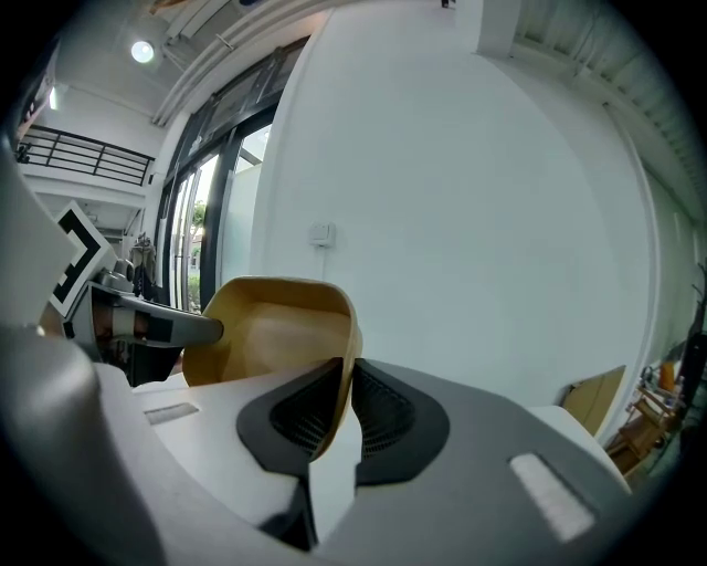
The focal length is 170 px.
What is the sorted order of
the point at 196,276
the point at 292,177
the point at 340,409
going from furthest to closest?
1. the point at 196,276
2. the point at 292,177
3. the point at 340,409

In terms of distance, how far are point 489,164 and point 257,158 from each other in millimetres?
1706

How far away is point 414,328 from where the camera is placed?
497 millimetres

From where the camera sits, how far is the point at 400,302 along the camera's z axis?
512 millimetres

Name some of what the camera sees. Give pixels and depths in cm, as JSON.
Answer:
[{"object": "container wall", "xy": [275, 332], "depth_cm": 15.0}]

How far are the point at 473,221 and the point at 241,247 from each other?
1.458 meters

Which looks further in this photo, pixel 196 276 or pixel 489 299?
pixel 196 276

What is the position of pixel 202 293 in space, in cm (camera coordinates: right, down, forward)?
(-135.6, 13.0, 122.1)

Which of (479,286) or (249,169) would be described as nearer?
(479,286)

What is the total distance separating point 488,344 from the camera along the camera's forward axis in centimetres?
42.3

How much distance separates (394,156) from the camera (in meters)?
0.499

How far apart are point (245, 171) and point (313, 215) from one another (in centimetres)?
119.1

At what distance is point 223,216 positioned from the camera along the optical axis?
4.074 ft

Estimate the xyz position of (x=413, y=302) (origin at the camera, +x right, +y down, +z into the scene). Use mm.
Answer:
(191, 72, 498)

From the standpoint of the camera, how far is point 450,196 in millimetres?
454

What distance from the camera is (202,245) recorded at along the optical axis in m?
1.221

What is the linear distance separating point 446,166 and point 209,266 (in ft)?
5.789

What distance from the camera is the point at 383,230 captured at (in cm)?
52.3
